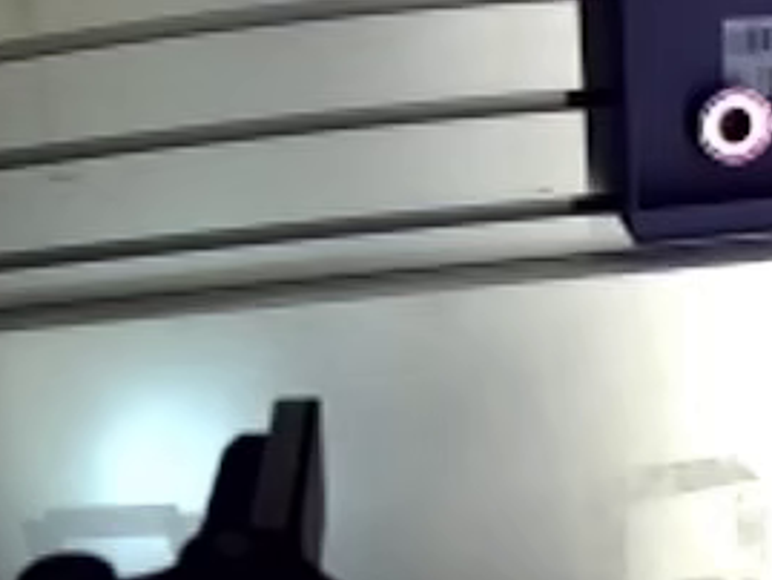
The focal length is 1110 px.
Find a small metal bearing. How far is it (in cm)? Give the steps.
Pixel: (736, 113)
Endpoints: (737, 87), (737, 165)
Size in pixels = 165 - 87 = 78 px
True size ≈ 3.5 cm
Depth = focal length × true size / size in pixels = 1110 × 3.5 / 78 = 49.8 cm
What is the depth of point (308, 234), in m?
0.505
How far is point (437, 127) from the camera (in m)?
0.482
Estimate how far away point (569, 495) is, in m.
0.550
